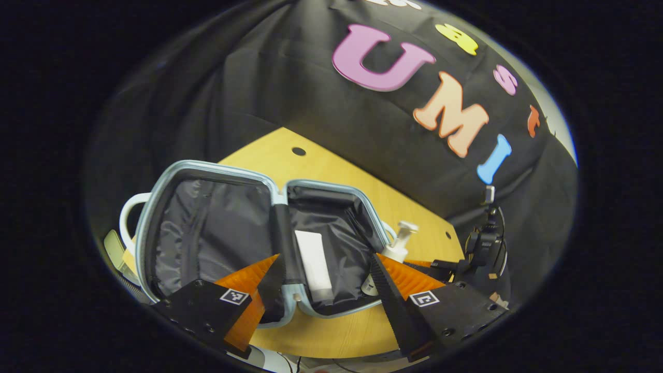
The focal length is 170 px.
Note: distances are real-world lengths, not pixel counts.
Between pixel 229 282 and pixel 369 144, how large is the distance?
0.637 meters

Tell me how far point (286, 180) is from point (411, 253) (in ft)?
1.524

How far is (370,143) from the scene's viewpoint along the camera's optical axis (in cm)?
60.9

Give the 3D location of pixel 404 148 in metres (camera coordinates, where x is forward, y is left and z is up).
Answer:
(0.589, -0.290, 0.186)

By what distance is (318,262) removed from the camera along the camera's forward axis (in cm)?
29.0

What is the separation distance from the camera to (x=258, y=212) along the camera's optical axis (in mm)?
293

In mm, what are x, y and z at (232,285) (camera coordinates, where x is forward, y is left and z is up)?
(79, 66, -73)

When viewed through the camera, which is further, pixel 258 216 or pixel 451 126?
pixel 451 126

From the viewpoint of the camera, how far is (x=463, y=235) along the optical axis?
2.625 feet

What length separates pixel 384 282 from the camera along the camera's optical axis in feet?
0.332

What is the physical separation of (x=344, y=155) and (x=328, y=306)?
23.51 inches

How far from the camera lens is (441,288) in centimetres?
6.7

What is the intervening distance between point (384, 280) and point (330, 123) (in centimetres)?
60.4

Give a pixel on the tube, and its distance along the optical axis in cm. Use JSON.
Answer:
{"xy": [316, 264], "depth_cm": 28.5}

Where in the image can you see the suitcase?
(155, 206)

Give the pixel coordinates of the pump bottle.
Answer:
[400, 240]

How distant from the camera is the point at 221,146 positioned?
64.6cm

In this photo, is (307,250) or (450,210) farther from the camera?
(450,210)

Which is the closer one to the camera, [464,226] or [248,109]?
[248,109]

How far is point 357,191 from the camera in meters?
0.429
